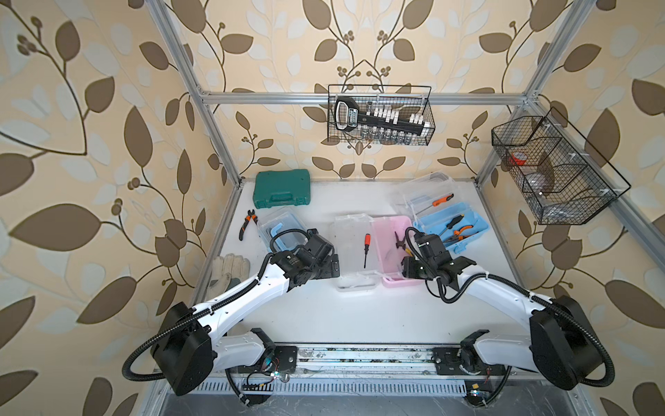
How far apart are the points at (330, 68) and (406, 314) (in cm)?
86.5
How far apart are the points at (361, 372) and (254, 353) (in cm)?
32.2
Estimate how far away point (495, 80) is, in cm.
89.9
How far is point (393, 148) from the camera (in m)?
1.125
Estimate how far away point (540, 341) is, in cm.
42.9
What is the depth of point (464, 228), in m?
1.038
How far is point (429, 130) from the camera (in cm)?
84.9
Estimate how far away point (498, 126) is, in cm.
85.4
